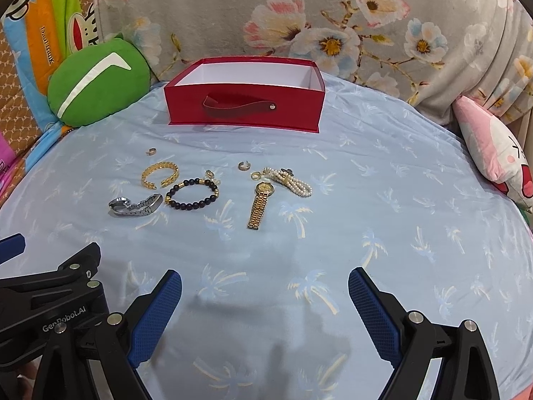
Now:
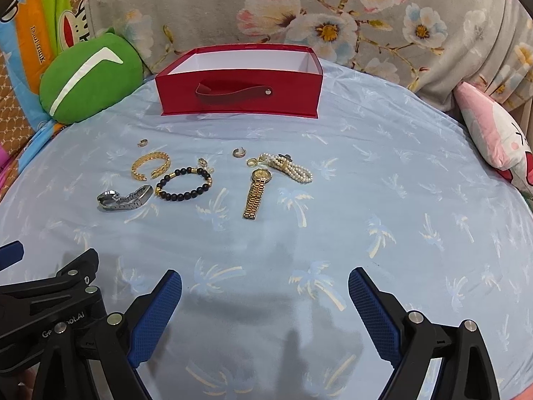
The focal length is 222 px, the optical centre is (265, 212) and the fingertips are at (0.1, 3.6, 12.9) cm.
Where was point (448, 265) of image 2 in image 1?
[439, 275]
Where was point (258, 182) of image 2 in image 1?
[261, 195]
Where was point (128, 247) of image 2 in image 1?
[138, 252]
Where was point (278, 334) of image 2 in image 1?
[276, 335]
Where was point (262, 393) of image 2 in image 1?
[260, 388]
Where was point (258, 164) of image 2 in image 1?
[262, 177]
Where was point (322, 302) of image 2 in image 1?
[315, 308]
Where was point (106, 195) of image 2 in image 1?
[118, 201]
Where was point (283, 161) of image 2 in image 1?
[285, 175]
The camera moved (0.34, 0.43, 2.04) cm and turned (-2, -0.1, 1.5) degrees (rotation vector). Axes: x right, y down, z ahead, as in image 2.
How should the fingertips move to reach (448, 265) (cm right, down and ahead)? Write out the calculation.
Match in image 1: (439, 275)
Lens distortion: too large to triangulate
Depth: about 19.1 cm
Right of the camera: about 21.9 cm
Down from the camera: about 6.3 cm
Offset = (right, down, depth) - fingertips = (21.9, 6.3, 19.1) - (0.1, 3.6, 12.9) = (21.8, 2.7, 6.2) cm
If I closed now, would that point be between the fingertips? no
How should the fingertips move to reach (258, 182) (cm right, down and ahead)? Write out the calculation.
Match in image 1: (261, 195)
Lens distortion: small
With the camera's turn undone = (261, 195) rotated by (2, 0.1, -1.5) degrees = (261, 187)
Disparity in y = 187 - 182 = 5 px, too small to triangulate
Depth: about 25.9 cm
Right of the camera = (x - centre x) * depth / focal length = (258 - 265) * 25.9 / 222 = -0.8 cm
Down from the camera = (y - centre y) * depth / focal length = (182 - 212) * 25.9 / 222 = -3.5 cm
Offset = (right, down, depth) - fingertips = (-0.8, -3.5, 25.9) - (0.1, 3.6, 12.9) = (-0.9, -7.1, 13.0) cm
If I closed now, would that point be between the fingertips? no
